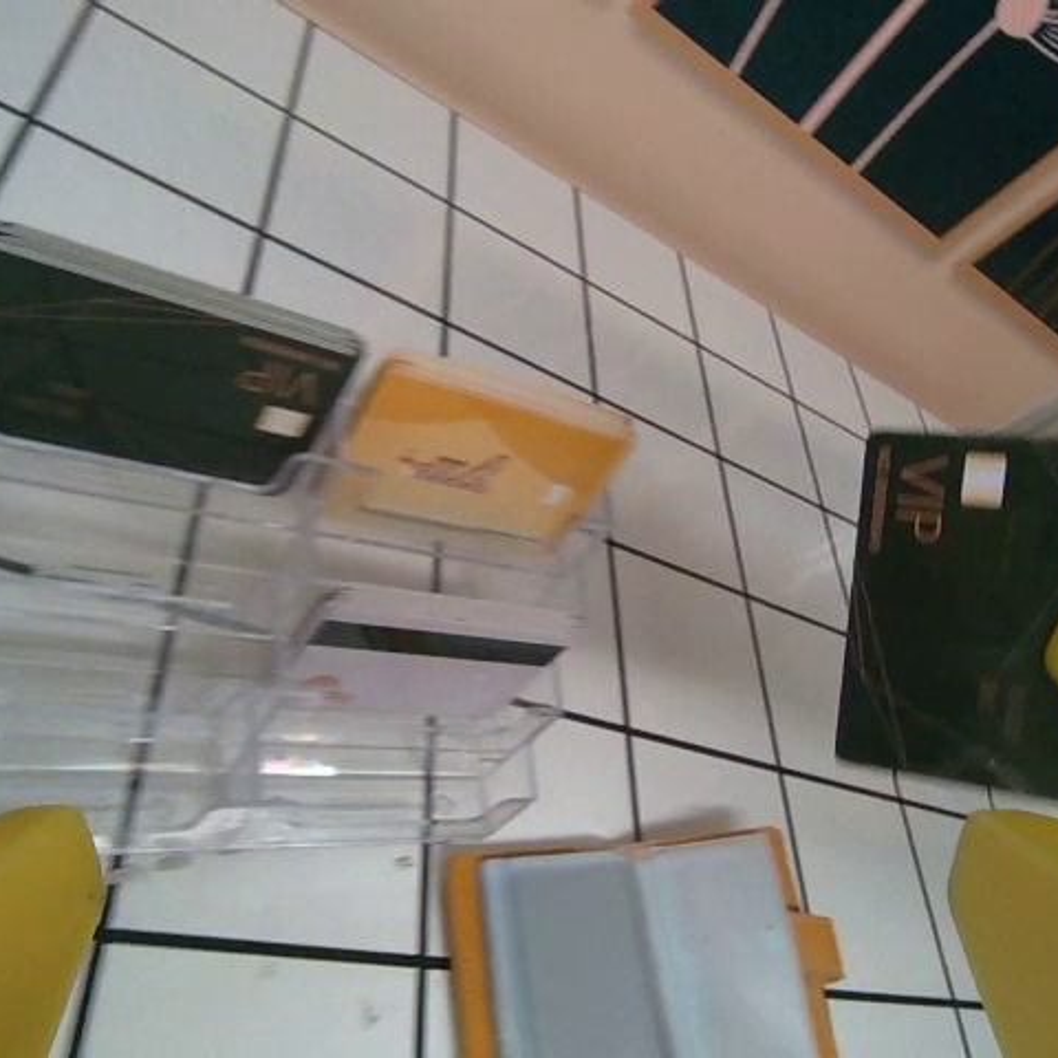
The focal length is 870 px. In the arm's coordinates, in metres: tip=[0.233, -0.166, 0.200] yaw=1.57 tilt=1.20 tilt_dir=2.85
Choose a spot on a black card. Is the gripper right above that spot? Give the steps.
Black card: at (970, 629)
Where the gripper would land: (73, 1032)
Gap right in the picture ≈ 0.132 m
Gap up in the picture ≈ 0.074 m
Picture right, in the arm's axes = (cos(yaw), sin(yaw)) = (cos(1.57), sin(1.57)) = (0.001, 1.000)
Picture up, in the arm's axes = (-sin(yaw), cos(yaw)) = (-1.000, 0.001)
Move = gap right * picture right + gap up * picture up = 0.132 * (0.001, 1.000) + 0.074 * (-1.000, 0.001) = (-0.074, 0.132) m
Target = tip + move = (0.233, -0.166) + (-0.074, 0.132) = (0.159, -0.034) m
Length of the move = sqrt((-0.074)^2 + 0.132^2) = 0.151 m
Lined up (within 0.02 m)? 0.151 >= 0.02, so no
